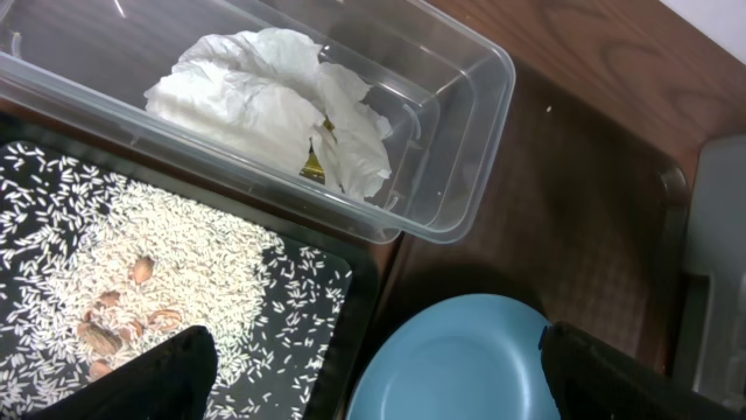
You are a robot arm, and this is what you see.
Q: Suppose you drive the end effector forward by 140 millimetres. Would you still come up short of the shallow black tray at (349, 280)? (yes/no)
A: Yes
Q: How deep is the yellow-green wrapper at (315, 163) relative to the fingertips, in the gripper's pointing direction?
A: 165 millimetres
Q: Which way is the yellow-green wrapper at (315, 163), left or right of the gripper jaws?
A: Left
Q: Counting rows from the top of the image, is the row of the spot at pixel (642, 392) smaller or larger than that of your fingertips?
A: Larger
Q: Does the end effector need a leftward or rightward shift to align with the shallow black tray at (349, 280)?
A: Left
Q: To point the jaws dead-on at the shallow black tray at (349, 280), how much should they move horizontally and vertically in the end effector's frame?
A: 21 millimetres left and 109 millimetres down
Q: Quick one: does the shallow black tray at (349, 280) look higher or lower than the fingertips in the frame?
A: Higher
